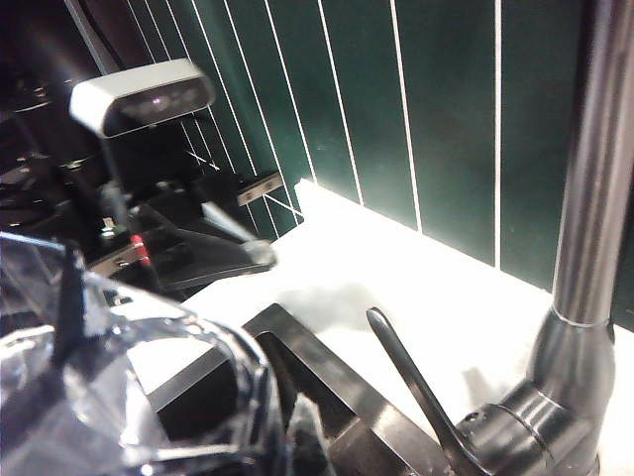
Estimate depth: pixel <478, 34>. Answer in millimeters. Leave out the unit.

254

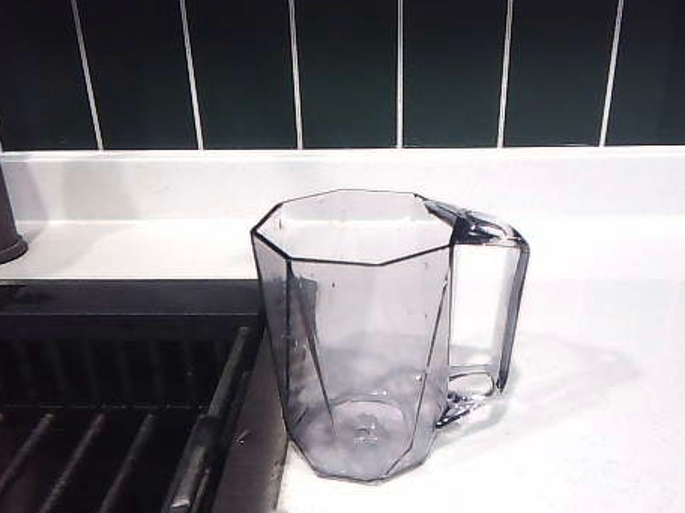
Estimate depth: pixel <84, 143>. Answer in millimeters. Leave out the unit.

540

